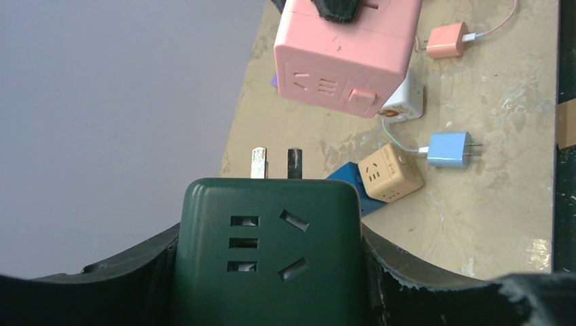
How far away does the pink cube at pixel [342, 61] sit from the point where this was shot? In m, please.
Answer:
I'd say 0.126 m.
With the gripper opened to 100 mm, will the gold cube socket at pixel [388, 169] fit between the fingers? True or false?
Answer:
true
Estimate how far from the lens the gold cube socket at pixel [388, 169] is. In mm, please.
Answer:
370 mm.
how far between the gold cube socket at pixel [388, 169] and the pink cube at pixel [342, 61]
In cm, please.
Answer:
26.8 cm or so.
